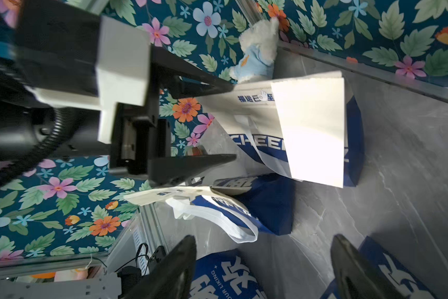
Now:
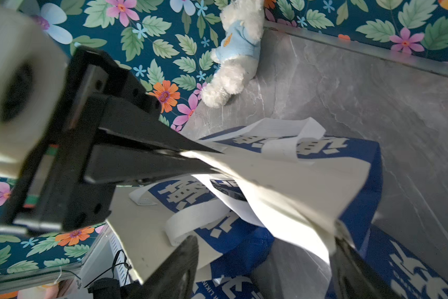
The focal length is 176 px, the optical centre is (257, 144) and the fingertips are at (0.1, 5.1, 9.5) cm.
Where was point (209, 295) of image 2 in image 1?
[218, 288]
